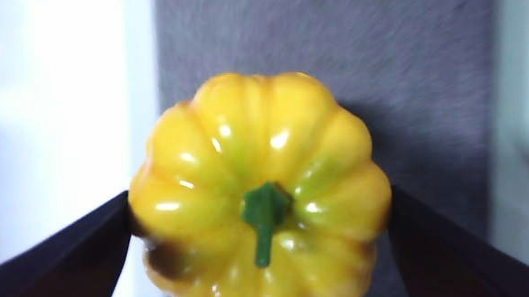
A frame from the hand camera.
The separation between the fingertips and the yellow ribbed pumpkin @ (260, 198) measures 2.9 cm.
